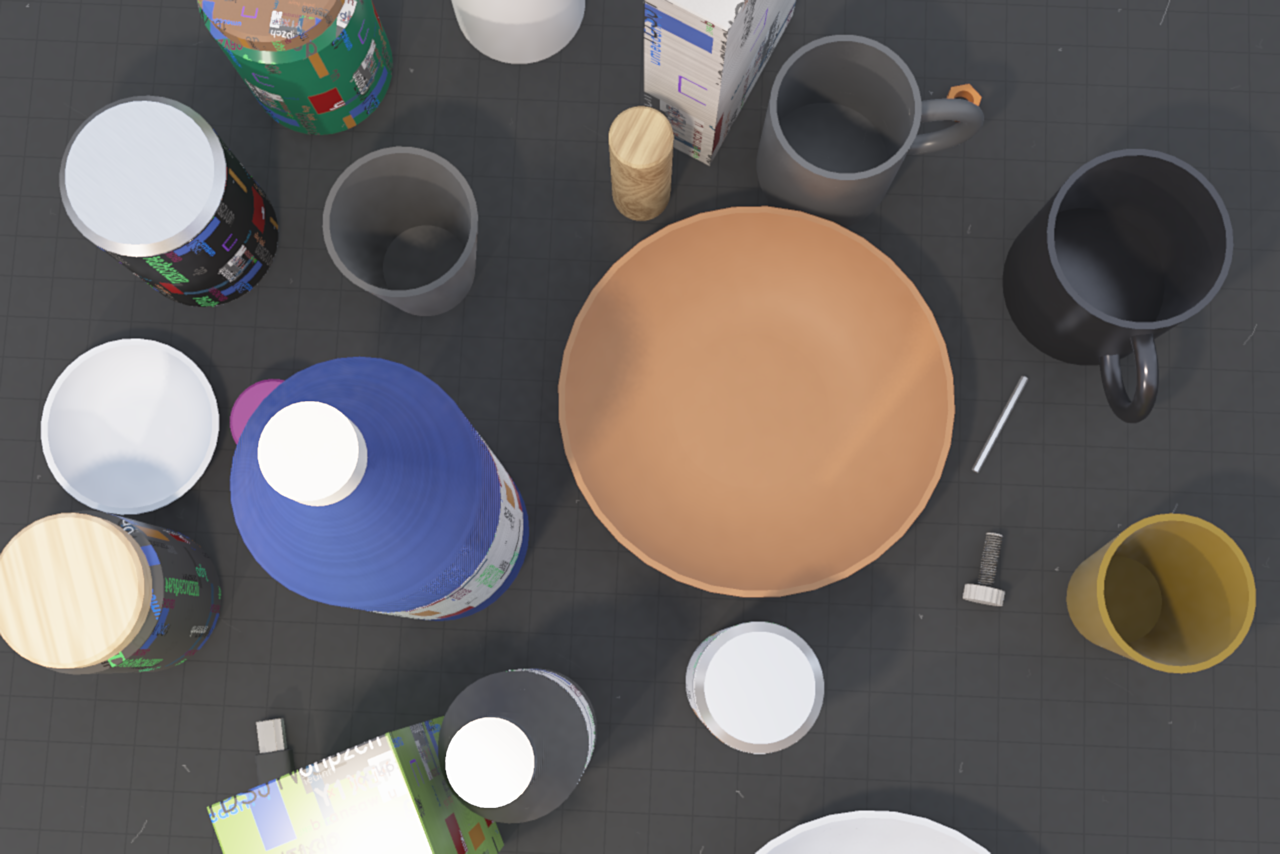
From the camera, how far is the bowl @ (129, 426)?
781 millimetres
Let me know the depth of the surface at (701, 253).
773 millimetres
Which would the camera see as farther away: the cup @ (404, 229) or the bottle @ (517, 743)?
the cup
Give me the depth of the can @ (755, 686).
633 millimetres
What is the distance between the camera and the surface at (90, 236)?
688 millimetres
